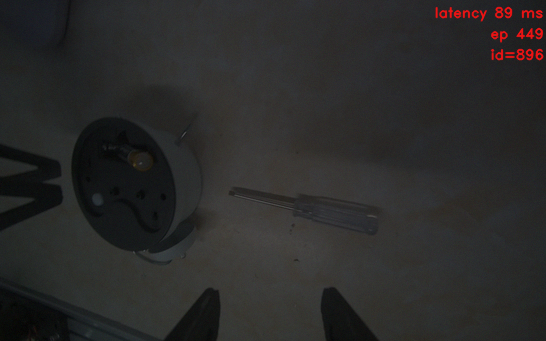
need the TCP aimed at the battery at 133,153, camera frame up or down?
up
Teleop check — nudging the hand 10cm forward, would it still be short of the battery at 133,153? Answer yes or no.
no
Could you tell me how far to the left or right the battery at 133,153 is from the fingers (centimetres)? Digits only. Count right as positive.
-11.4
